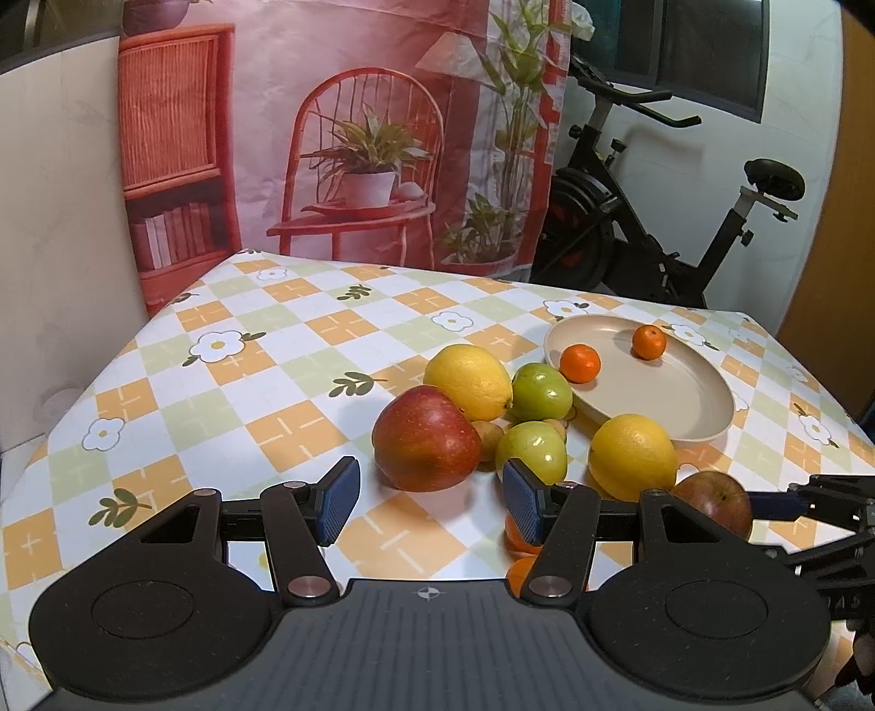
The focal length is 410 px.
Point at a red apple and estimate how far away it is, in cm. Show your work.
Position in the image: (426, 448)
Opposite edges: (389, 403), (457, 483)
Size in pixels = sqrt((457 - 389)**2 + (483 - 403)**2) = 105 px
Actual size ~ 5.9 cm
Distance = focal length * actual size / size in pixels = 410 * 5.9 / 105 = 23.0 cm
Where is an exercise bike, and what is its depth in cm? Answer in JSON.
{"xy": [578, 252], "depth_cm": 138.1}
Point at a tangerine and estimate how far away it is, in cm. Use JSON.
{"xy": [578, 361], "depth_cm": 34.0}
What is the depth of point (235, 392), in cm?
30.3
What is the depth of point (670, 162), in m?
1.209
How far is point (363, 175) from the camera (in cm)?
84.3
